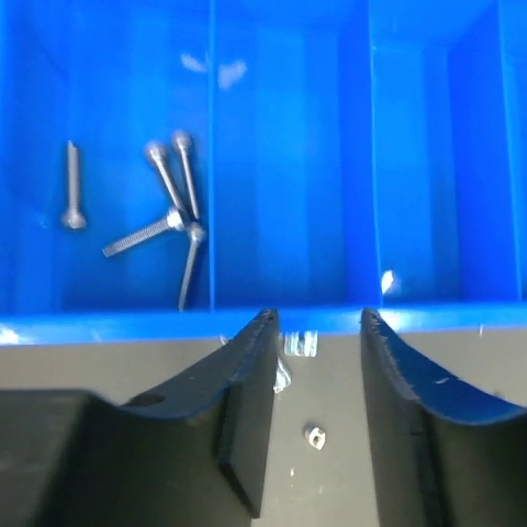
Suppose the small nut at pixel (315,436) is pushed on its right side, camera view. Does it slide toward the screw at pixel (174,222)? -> yes
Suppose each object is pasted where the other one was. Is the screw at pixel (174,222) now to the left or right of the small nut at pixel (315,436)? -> right
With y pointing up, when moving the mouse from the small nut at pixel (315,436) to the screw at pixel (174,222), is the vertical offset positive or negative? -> positive
